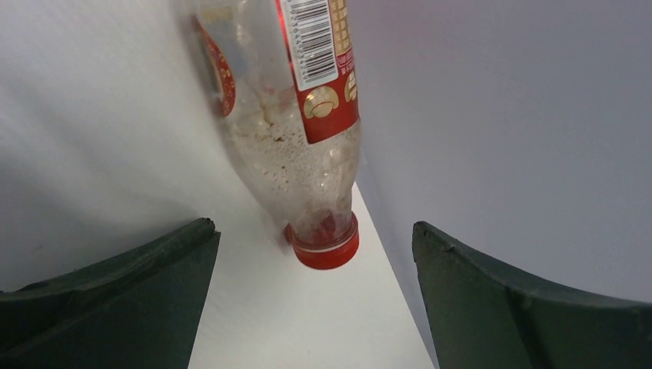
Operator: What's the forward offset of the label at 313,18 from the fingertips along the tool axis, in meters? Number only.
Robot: 0.031
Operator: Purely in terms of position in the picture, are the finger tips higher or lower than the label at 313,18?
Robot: lower
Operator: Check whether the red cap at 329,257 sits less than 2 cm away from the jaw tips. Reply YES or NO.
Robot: NO
